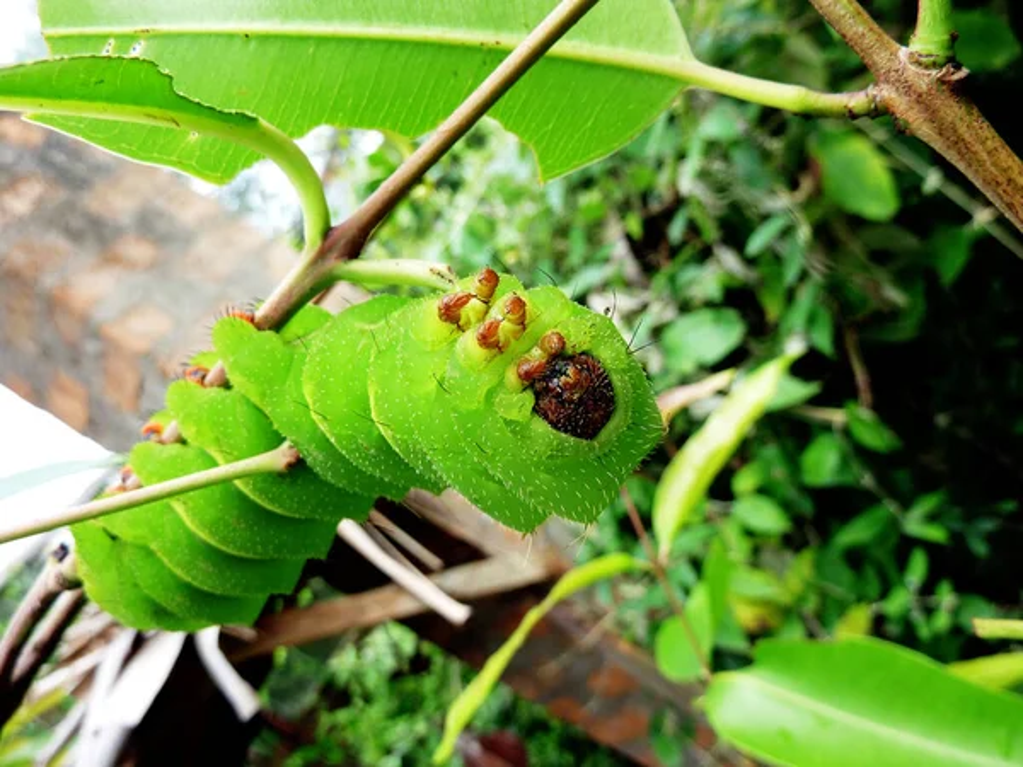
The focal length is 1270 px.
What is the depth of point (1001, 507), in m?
0.293
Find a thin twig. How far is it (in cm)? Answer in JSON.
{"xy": [667, 583], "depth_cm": 25.5}
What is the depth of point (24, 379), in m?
0.251
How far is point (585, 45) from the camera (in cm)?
14.9
